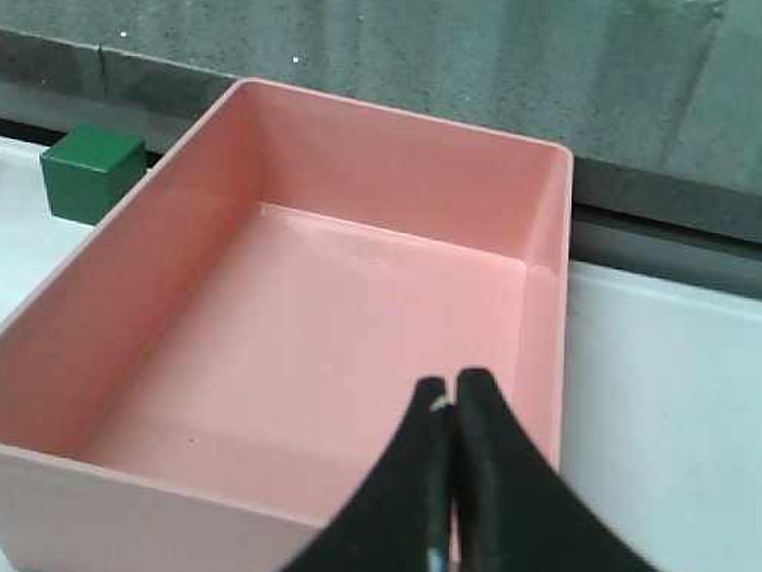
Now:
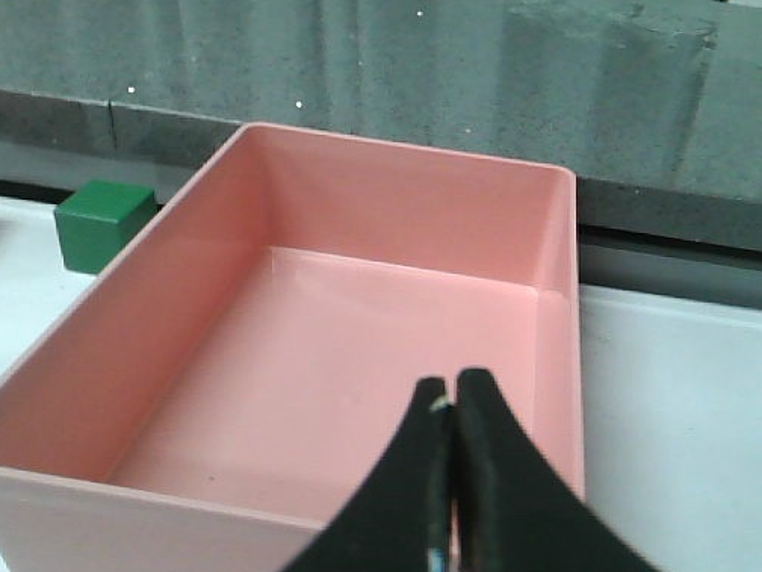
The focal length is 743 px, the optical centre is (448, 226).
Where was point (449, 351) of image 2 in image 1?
[435, 324]
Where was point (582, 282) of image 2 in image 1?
[571, 258]
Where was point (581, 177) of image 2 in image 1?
[578, 156]
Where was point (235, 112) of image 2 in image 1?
[230, 64]
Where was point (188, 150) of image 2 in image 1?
[180, 100]
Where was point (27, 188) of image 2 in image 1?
[13, 126]
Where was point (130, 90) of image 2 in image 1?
[123, 34]
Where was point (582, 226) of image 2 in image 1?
[576, 204]
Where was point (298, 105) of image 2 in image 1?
[295, 60]
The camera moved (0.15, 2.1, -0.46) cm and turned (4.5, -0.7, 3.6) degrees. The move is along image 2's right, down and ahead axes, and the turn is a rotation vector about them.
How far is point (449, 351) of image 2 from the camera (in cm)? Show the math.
Match in image 1: (435, 324)
Lens distortion: small
With the camera's turn undone = (435, 324) rotated by (-4.5, 0.7, -3.6) degrees = (452, 384)
Shift in y = 384 − 351 = 33 px
Pixels from centre = 384 − 226 = 158 px
Depth = (focal length × move down − pixels from centre × move ahead) ÷ shift = (743 × 2.1 − 158 × (-0.46)) ÷ 33 = (1560.3 − (-72.68)) ÷ 33 = 1632.98 ÷ 33 = 49.5 cm
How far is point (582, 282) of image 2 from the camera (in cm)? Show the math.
Match in image 1: (571, 258)
Lens distortion: small
With the camera's turn undone = (571, 258) rotated by (-4.5, 0.7, -3.6) degrees = (585, 309)
Shift in y = 309 − 282 = 27 px
Pixels from centre = 309 − 226 = 83 px
Depth = (focal length × move down − pixels from centre × move ahead) ÷ shift = (743 × 2.1 − 83 × (-0.46)) ÷ 27 = (1560.3 − (-38.18)) ÷ 27 = 1598.48 ÷ 27 = 59.2 cm
